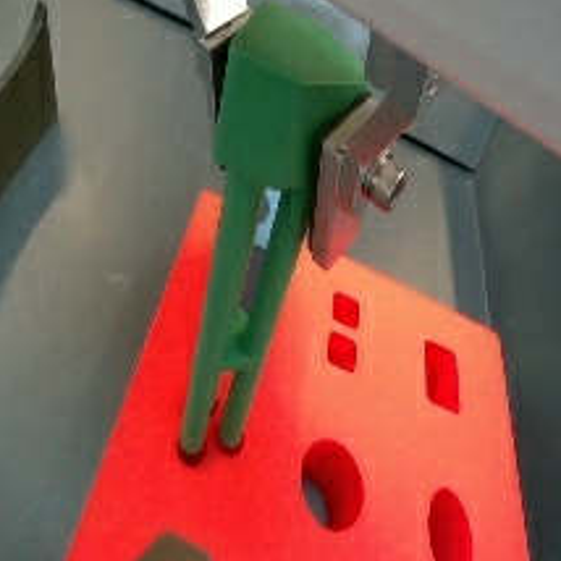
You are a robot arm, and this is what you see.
distance from camera to pixel [407, 190] in millimeters? Just the number. 436
Range to pixel [166, 336] in millimeters? Just the number. 226
How far would I have to move to get from pixel [213, 360] to pixel [384, 271] in a straight line in millimeters? Just the number. 241
What depth does the camera see pixel [384, 271] at in millimeters? Just the number. 372
From pixel [166, 336], how far is pixel [328, 250] in millimeters? Just the number. 127
I'm trying to figure out if pixel [213, 360] or pixel [328, 250] is closer to the camera. Which? pixel [328, 250]
